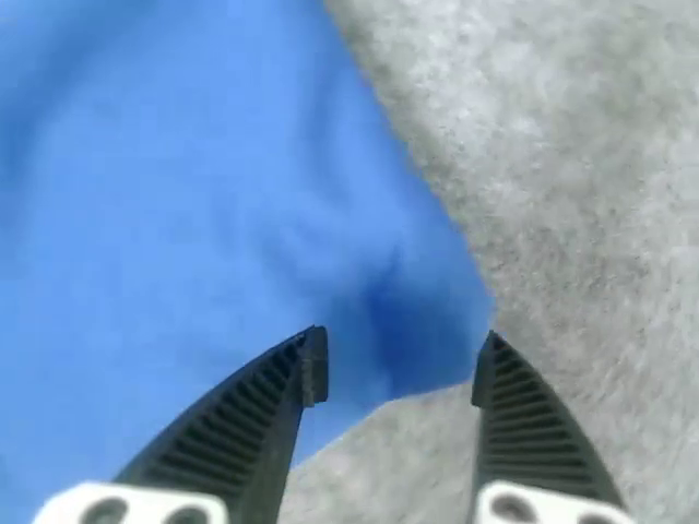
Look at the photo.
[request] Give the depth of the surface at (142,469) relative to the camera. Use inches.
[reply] approx. 3.2 in
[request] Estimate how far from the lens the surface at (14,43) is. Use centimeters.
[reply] approx. 12.9 cm
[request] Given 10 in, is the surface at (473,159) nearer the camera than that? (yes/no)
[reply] yes
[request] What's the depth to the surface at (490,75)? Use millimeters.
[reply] approx. 157 mm
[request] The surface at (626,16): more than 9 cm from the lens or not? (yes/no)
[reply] yes
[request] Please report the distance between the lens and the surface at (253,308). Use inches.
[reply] approx. 5.6 in
